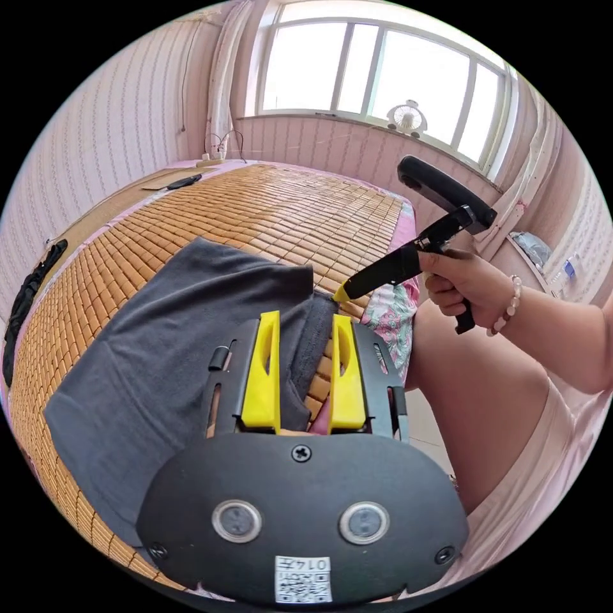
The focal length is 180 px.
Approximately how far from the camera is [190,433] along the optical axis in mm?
133

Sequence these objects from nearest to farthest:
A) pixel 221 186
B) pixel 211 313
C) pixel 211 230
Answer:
1. pixel 211 313
2. pixel 211 230
3. pixel 221 186

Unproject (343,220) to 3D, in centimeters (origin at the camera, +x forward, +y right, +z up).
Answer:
(45.3, 9.7, 25.3)

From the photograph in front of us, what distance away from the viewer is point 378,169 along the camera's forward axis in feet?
3.94

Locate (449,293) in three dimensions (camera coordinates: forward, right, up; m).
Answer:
(0.163, 0.156, 0.021)

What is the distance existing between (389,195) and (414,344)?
2.753ft

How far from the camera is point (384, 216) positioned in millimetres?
533

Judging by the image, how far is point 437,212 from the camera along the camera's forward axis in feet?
3.86

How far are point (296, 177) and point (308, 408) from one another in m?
0.94

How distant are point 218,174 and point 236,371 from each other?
1103 mm

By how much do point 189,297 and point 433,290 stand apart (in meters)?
0.31

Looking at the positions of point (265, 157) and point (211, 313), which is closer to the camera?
point (211, 313)

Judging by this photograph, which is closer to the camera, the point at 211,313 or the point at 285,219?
the point at 211,313

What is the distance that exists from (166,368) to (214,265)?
173 mm

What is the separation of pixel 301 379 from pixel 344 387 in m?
0.13

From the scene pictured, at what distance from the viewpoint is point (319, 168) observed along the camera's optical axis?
1.40 metres

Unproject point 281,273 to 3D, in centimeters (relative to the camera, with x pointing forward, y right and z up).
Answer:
(25.9, -3.9, 5.7)

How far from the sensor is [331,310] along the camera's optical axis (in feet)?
0.82

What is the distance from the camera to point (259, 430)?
5.9cm

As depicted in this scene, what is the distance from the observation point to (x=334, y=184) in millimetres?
704

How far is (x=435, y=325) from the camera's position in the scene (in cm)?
23.0

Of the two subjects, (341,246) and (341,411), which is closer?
(341,411)

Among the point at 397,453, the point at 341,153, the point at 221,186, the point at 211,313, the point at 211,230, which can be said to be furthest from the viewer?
the point at 341,153
